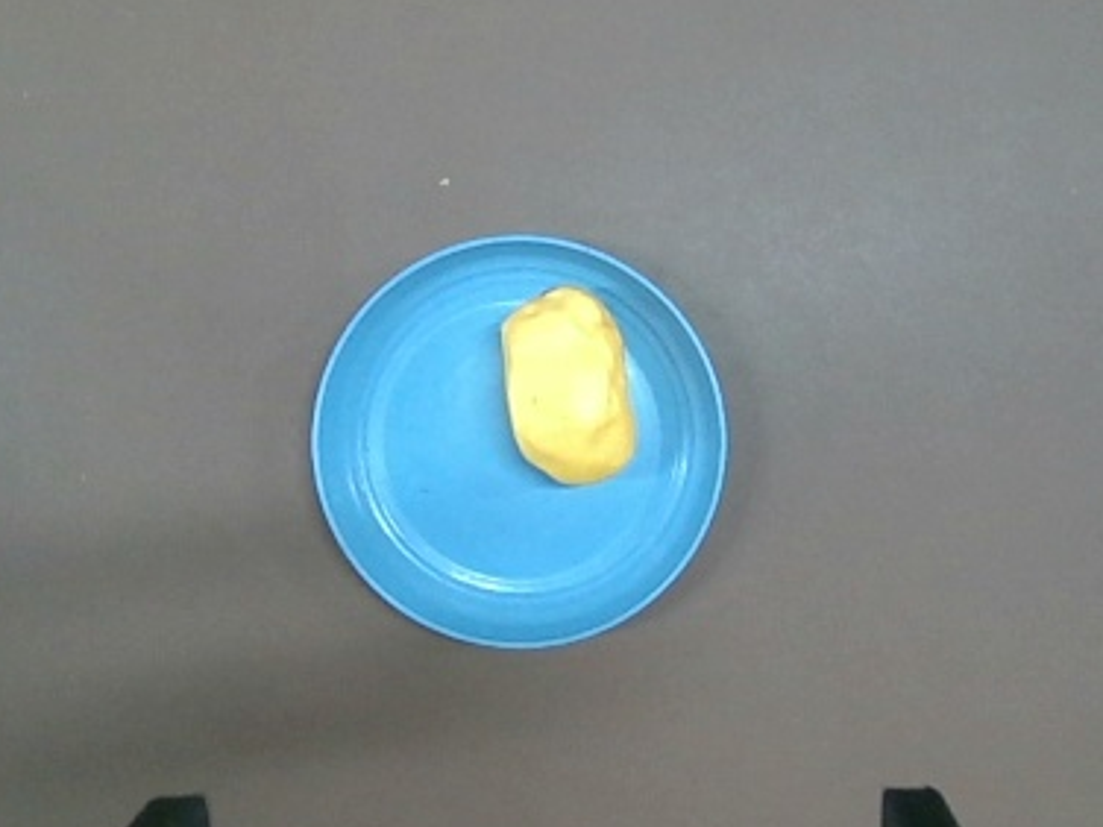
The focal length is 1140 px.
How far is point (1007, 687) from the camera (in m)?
0.57
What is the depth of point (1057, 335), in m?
0.57
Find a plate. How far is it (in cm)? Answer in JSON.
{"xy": [415, 497], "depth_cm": 55.7}
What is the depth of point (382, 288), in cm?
54.0
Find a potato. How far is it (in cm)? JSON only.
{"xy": [564, 391], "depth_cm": 51.1}
